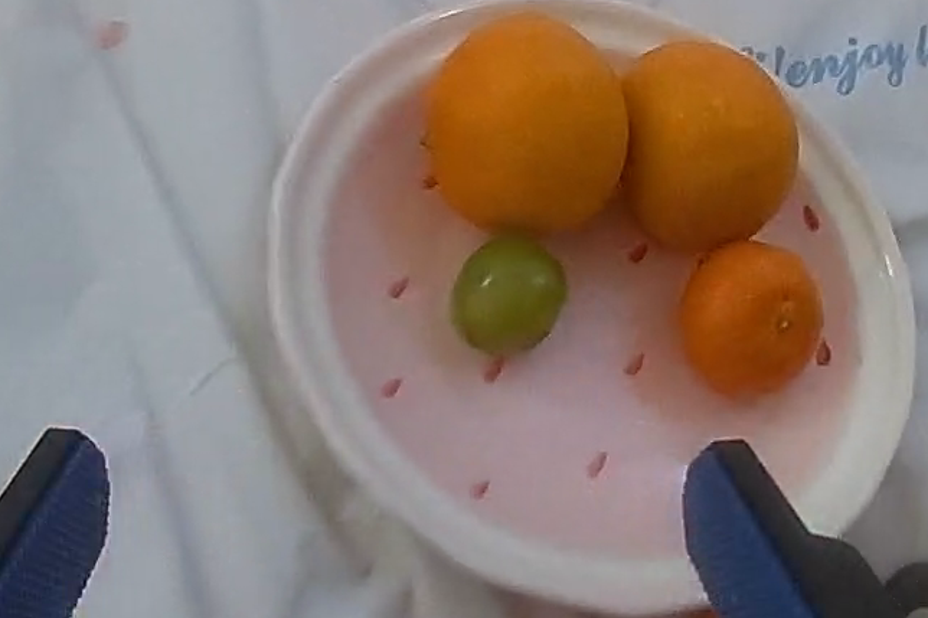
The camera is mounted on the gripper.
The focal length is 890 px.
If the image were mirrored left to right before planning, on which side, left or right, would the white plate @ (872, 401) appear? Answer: left
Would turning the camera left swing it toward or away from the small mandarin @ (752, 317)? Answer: away from
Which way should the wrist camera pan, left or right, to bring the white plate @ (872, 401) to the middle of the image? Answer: right
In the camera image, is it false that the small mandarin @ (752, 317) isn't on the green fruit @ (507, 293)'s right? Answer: yes
